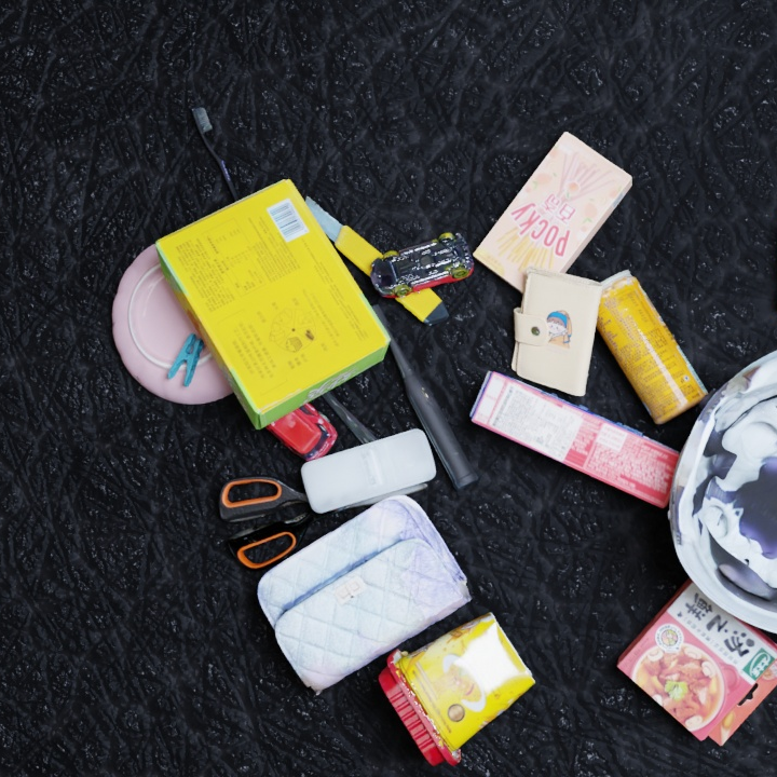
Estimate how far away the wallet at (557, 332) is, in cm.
97.4
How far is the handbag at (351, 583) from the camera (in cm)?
100.1
